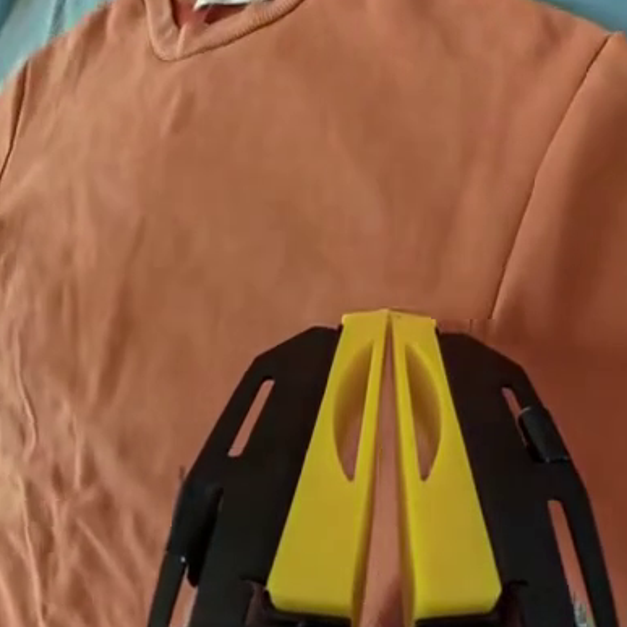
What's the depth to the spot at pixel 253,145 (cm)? roughly 29.0 centimeters
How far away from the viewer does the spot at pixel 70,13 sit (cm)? roughly 49.2 centimeters
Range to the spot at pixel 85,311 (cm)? roughly 35.5 centimeters
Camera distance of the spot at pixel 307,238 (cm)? roughly 26.3 centimeters
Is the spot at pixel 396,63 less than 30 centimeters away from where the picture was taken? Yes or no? yes
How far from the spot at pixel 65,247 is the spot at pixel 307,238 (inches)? roughly 9.9 inches
